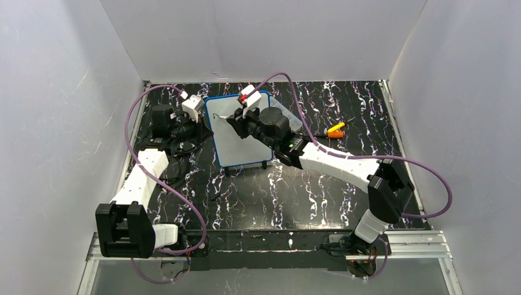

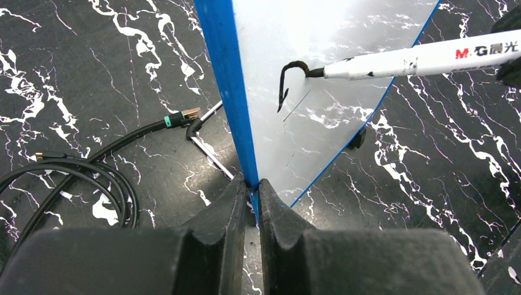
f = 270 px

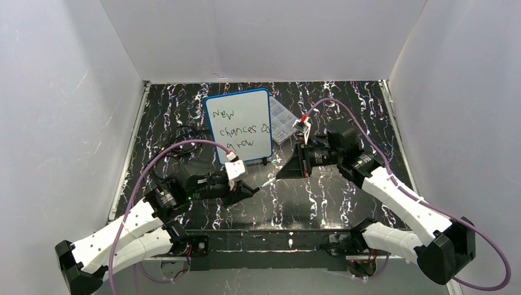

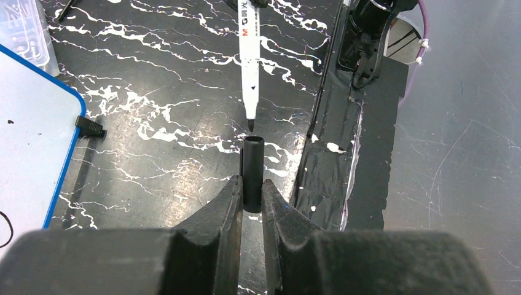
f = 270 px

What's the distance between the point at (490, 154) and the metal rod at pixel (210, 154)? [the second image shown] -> 43.0 centimetres
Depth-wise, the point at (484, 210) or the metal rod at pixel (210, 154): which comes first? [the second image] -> The metal rod at pixel (210, 154)
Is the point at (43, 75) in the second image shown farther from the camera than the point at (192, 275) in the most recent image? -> Yes
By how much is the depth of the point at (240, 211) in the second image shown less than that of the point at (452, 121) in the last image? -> 31.2 centimetres
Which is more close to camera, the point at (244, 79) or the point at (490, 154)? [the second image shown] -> The point at (244, 79)
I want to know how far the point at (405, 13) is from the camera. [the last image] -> 46.4 centimetres
